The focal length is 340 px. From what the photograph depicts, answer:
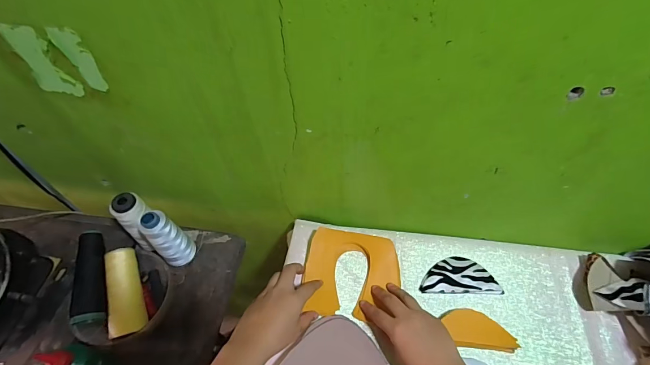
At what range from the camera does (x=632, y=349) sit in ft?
1.393

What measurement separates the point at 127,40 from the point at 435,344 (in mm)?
462

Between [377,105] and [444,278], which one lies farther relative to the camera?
[444,278]

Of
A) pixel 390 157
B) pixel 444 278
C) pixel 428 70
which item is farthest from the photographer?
pixel 444 278

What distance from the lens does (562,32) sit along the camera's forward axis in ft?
0.855

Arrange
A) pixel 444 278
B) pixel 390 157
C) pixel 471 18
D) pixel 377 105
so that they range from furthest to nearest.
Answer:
pixel 444 278 > pixel 390 157 > pixel 377 105 > pixel 471 18

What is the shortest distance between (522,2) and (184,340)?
1.790 feet

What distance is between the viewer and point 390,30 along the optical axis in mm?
286

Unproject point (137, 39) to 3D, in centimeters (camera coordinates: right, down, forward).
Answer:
(-18.4, -14.1, 34.4)

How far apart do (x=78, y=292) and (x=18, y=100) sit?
25.9 centimetres

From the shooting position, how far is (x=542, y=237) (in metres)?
0.506

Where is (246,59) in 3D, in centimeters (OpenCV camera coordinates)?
(-7.6, -12.1, 33.7)

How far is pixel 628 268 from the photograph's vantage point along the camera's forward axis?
48.1cm

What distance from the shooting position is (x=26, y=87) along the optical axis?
0.420 m

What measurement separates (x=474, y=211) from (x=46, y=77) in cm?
55.8

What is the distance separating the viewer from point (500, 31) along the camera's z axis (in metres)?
0.272

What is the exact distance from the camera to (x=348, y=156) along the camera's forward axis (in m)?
0.429

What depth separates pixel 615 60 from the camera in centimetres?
27.0

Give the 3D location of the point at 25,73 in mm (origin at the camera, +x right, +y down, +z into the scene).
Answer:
(-340, -125, 403)

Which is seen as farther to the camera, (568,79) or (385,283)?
(385,283)

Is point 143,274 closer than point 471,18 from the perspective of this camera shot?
No

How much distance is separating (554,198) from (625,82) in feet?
0.581

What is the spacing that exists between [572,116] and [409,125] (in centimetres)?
15.5
